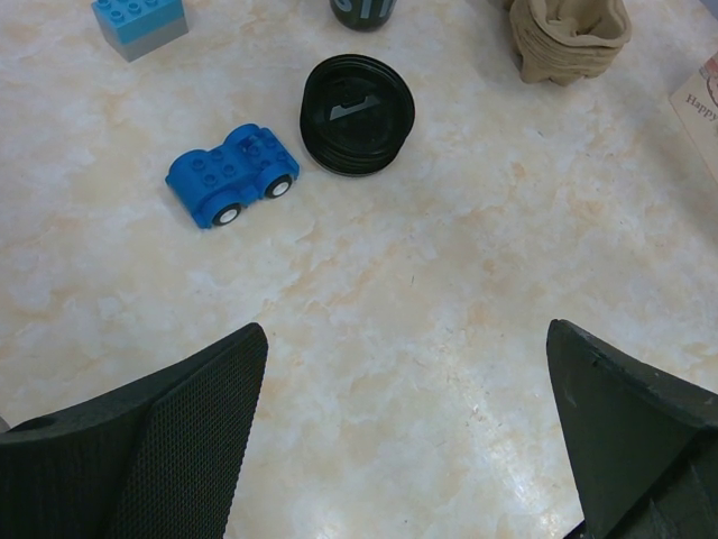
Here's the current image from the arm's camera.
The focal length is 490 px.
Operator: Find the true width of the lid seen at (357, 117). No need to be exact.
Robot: 9 cm
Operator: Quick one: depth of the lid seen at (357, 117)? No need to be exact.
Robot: 41 cm
